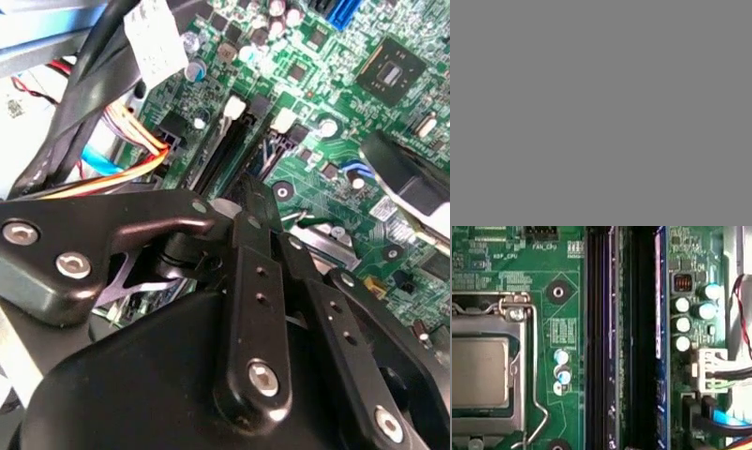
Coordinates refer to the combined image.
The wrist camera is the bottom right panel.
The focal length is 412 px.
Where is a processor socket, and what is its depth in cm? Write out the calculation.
Location: (473, 374)
Opposite edges: (475, 338), (475, 409)
Size in the image = 409 - 338 = 71 px
True size: about 3.3 cm
Distance from the camera = focal length * true size / size in the image = 412 * 3.3 / 71 = 19.1 cm
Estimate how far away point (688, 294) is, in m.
0.193
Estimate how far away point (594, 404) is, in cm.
19.4
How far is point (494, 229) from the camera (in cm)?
19.9
